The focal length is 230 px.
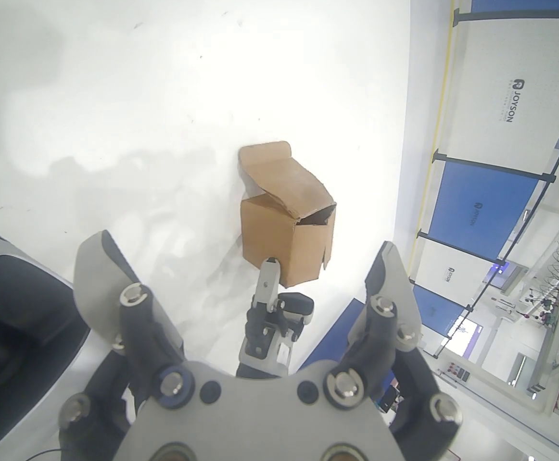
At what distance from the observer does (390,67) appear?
1.279ft

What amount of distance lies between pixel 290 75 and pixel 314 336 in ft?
1.935

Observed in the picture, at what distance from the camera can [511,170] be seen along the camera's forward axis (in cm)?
239.1

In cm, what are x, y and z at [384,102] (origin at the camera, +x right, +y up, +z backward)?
(18.6, 22.8, -41.6)

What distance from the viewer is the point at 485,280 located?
3407 mm

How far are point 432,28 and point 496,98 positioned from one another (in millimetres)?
940

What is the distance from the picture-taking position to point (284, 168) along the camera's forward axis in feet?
0.877

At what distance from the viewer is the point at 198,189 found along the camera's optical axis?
22.4 cm

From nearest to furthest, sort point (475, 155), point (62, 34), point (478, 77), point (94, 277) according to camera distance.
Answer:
point (94, 277), point (62, 34), point (478, 77), point (475, 155)

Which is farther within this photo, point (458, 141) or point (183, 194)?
point (458, 141)

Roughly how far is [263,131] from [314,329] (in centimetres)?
50.5

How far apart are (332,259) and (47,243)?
1.520 feet

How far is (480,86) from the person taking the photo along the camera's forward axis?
2188 mm

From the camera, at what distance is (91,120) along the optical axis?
0.147 metres

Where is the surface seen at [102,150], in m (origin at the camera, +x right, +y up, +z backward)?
(-0.131, 0.059, -0.158)

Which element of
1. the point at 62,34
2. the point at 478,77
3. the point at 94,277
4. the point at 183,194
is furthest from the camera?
the point at 478,77

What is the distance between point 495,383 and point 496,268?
2.663 metres

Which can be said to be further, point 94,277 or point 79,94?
point 79,94

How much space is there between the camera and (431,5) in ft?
5.653

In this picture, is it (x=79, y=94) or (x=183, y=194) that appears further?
(x=183, y=194)

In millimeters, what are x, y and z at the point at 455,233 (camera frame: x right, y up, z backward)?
(2442, -41, -3262)

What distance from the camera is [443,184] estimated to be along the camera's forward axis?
3.004 metres

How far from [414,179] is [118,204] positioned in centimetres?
319.3
